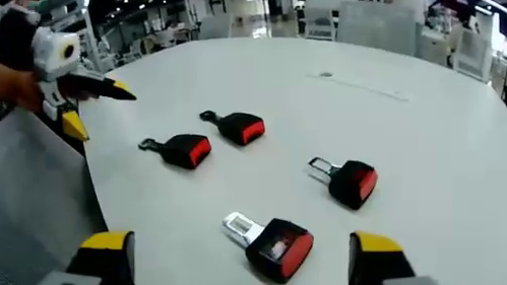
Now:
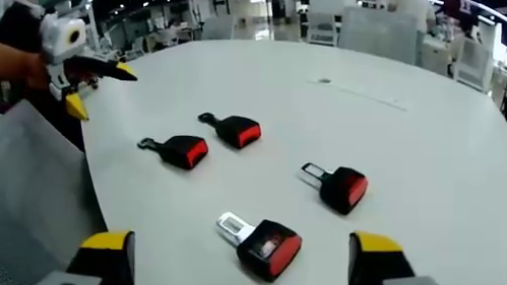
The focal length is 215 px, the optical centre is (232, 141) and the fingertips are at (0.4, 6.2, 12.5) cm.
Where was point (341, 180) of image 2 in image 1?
[350, 174]
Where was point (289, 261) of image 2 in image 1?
[301, 261]
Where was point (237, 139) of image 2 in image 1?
[240, 136]
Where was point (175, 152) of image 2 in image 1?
[177, 152]
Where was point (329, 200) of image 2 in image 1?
[339, 195]
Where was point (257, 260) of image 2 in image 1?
[268, 261]
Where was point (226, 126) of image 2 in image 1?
[228, 123]
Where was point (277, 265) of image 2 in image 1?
[290, 266]
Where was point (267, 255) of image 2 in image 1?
[278, 256]
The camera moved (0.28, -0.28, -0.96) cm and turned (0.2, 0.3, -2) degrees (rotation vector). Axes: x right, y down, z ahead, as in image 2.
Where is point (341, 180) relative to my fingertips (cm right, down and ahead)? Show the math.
In image 1: (350, 174)
Lens distortion: too large to triangulate
Estimated depth ~ 22.0 cm
Right of the camera ~ 12.5 cm
Down from the camera ~ 4.4 cm
Offset = (right, down, depth) - fingertips = (12.5, 4.4, 22.0) - (0.4, 6.2, 12.5) = (12.1, -1.8, 9.5) cm
Between the fingers? no
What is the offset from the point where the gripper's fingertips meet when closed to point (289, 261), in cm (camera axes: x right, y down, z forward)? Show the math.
In image 1: (301, 261)
Lens distortion: too large to triangulate
Estimated depth ~ 17.0 cm
Right of the camera ~ 5.2 cm
Down from the camera ~ 11.0 cm
Offset = (right, down, depth) - fingertips = (5.2, 11.0, 17.0) - (0.4, 6.2, 12.5) = (4.8, 4.8, 4.5) cm
Between the fingers? no
